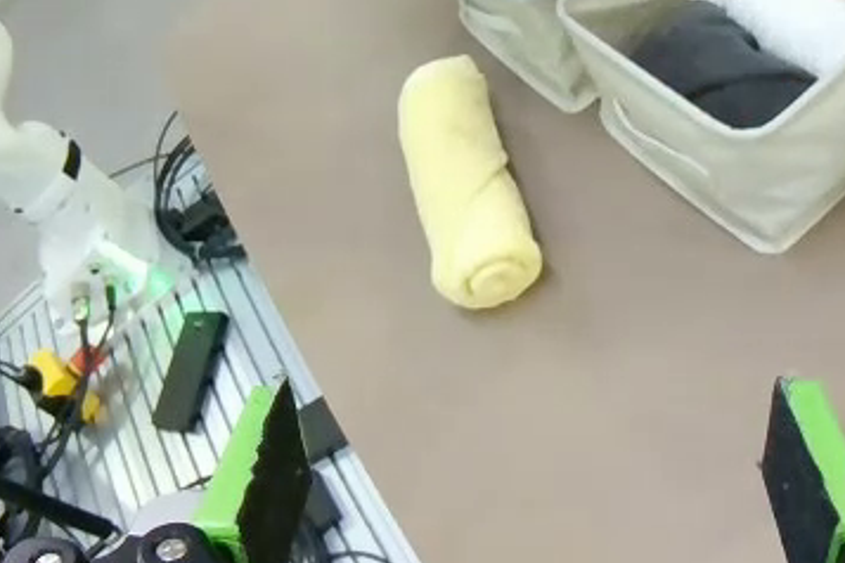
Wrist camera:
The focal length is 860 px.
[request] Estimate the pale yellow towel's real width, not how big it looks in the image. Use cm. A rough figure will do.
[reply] around 8 cm
